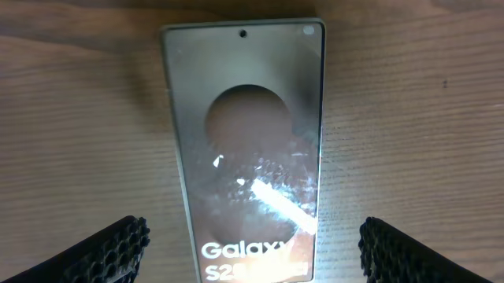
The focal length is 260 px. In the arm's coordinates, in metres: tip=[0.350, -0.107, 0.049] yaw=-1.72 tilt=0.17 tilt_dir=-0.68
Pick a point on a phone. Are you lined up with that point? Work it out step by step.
Phone: pixel (245, 141)
Going straight down, the gripper lands at: (244, 174)
Error right in the image ≈ 0.000 m
Error up in the image ≈ 0.019 m
Image right, in the arm's axes = (cos(yaw), sin(yaw)) = (cos(-1.72), sin(-1.72)) = (-0.149, -0.989)
Image up, in the arm's axes = (-sin(yaw), cos(yaw)) = (0.989, -0.149)
Move = error right × image right + error up × image up = 0.000 × (-0.149, -0.989) + 0.019 × (0.989, -0.149) = (0.019, -0.003) m
New position = tip + move = (0.350, -0.107) + (0.019, -0.003) = (0.369, -0.110) m
Distance to move = √(0.019² + (-0.003)²) = 0.019 m
Lined up (within 0.02 m)? 0.019 < 0.02, so yes
